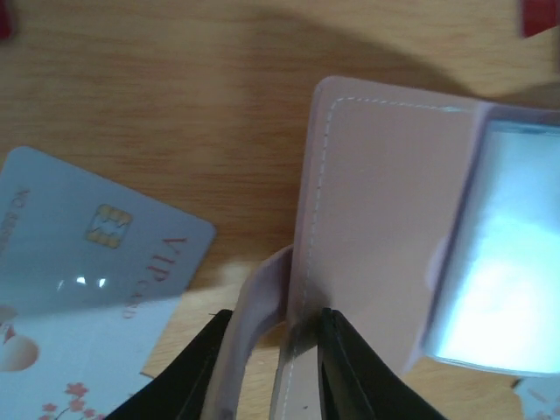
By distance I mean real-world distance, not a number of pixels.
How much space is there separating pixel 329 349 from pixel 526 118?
10.0 centimetres

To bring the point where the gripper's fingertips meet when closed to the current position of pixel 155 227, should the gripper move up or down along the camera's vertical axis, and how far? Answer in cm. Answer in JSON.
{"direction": "up", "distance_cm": 2.8}

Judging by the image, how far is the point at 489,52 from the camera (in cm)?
10.9

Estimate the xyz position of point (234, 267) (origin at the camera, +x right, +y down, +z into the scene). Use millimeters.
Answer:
(-13, 19, 109)

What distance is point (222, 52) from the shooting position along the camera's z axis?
8.7cm

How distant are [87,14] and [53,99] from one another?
0.021 metres

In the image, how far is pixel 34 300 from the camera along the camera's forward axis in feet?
0.307

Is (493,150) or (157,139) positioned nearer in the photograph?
(157,139)

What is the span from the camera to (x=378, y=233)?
0.108 metres

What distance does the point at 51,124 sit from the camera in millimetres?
81

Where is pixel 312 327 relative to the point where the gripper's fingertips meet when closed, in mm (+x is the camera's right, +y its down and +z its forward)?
(10, 4, 12)

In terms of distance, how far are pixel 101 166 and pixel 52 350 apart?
5.8cm

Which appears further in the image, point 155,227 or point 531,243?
point 531,243

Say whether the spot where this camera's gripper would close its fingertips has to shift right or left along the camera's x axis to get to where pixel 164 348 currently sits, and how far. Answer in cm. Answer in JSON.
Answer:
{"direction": "left", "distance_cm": 3.8}

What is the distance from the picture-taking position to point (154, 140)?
89 millimetres

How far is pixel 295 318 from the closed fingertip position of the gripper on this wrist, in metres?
0.012

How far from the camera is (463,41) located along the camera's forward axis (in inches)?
4.13

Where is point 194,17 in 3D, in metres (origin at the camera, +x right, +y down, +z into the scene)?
(-0.020, -0.046, 0.082)

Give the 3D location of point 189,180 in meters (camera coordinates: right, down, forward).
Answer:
(-0.024, -0.007, 0.095)

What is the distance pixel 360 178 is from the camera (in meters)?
0.102

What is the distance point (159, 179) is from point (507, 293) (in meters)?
0.128

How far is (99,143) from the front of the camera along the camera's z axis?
0.085 meters

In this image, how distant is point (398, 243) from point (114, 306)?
0.091 m

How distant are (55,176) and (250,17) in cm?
6.3

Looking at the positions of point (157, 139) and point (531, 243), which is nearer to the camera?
point (157, 139)
